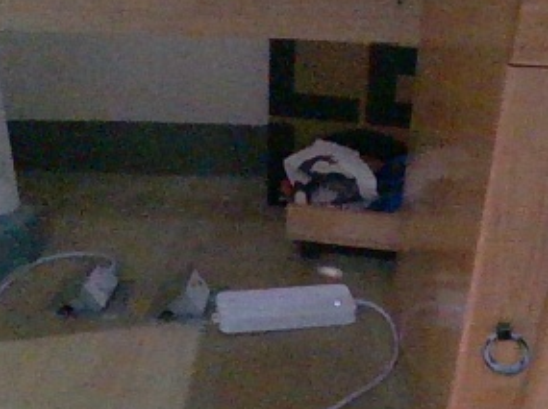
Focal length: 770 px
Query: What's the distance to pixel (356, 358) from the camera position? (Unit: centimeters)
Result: Pixel (356, 358) sits about 107.2cm away.
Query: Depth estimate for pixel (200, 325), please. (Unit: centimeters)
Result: That's 114.5cm.
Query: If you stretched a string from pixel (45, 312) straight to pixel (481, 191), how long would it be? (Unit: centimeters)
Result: Close to 77.3cm.
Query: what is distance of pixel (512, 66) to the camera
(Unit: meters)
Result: Close to 0.579m.
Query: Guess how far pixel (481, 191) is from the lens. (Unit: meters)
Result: Roughly 0.645m from the viewpoint.
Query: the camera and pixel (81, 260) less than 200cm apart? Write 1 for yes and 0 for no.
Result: 1
